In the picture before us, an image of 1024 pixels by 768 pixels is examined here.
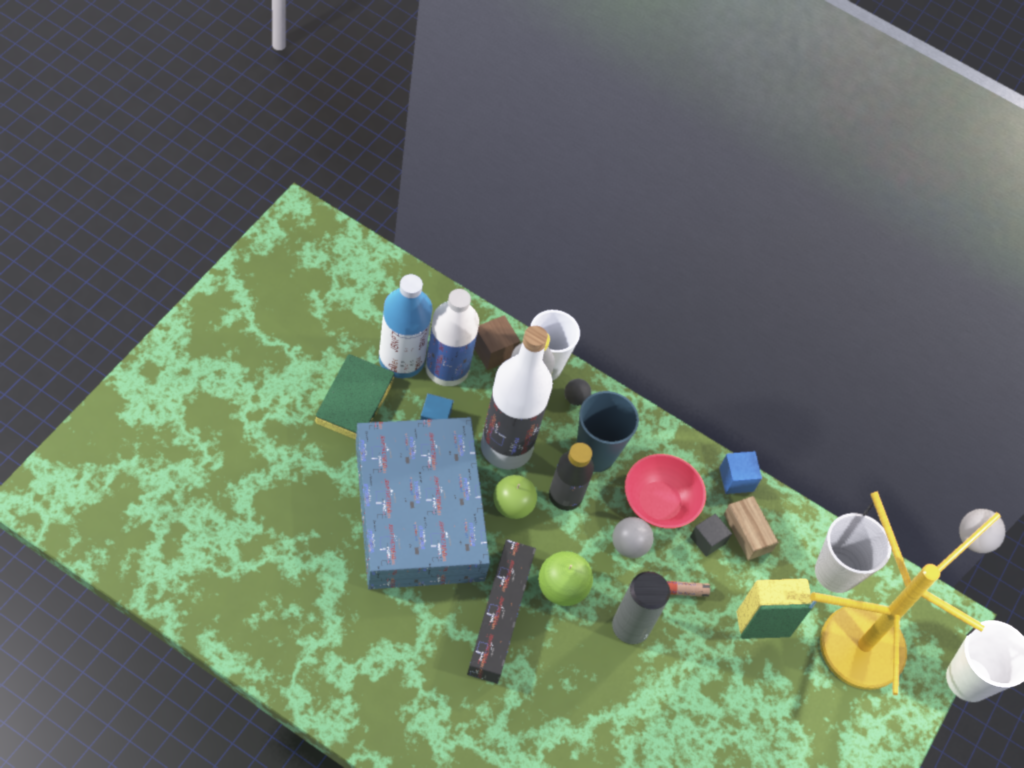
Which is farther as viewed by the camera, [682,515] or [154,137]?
[154,137]

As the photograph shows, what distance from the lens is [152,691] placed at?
259.5 centimetres

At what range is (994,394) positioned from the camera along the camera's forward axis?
2368mm

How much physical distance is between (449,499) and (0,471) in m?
1.083

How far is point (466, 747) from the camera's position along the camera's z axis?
1972 mm

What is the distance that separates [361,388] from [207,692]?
73.1 cm

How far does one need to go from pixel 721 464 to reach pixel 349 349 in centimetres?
56.9

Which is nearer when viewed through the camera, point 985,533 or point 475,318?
point 985,533

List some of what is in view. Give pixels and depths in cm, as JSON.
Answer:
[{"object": "cup", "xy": [853, 550], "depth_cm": 205.9}, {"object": "box", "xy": [501, 612], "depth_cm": 203.2}]

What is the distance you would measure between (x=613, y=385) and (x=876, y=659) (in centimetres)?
54.3

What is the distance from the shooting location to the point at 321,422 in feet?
7.122

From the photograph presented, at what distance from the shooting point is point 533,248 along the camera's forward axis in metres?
2.780

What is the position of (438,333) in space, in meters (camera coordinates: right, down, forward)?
(-0.103, -0.070, 2.134)

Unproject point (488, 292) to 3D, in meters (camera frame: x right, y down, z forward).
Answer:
(-0.046, -0.178, 2.972)

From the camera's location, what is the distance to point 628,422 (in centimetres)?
215.4

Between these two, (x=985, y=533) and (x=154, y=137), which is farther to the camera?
(x=154, y=137)

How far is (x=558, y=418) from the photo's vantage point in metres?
2.236

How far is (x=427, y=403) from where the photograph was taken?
217.6cm
